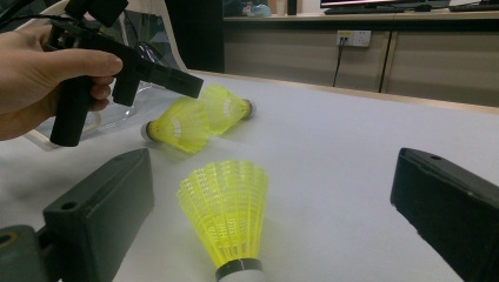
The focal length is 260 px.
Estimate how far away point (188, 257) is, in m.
0.172
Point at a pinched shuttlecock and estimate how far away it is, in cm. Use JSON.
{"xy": [227, 108], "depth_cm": 34.9}
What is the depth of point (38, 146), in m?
0.328
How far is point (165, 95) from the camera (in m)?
0.487
